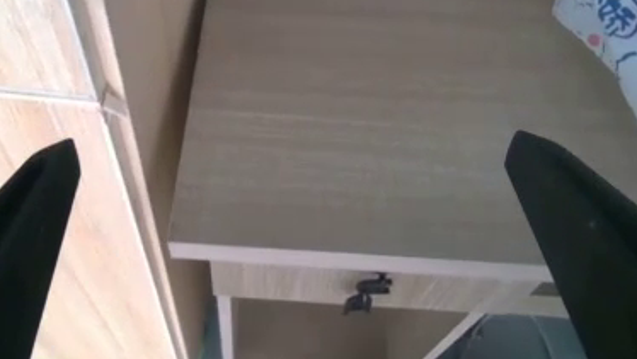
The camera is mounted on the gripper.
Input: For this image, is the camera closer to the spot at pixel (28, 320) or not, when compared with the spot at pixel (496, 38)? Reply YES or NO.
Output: YES
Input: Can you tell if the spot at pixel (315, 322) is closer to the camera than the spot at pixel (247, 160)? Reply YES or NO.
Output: NO
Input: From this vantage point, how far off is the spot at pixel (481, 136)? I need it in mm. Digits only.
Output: 497
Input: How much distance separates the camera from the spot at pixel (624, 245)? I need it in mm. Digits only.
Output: 100
